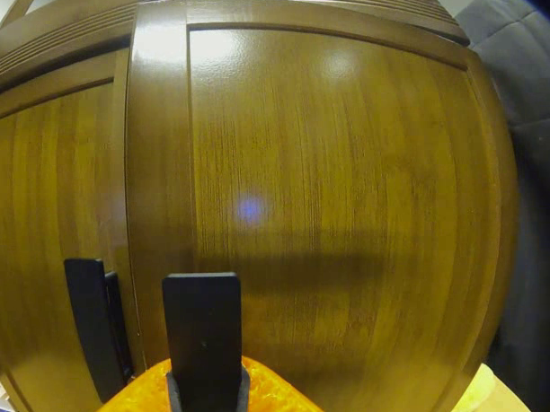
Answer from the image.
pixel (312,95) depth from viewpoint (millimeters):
171
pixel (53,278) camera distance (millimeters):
179
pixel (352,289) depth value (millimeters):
172
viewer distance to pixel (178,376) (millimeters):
95
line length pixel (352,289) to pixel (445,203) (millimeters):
89
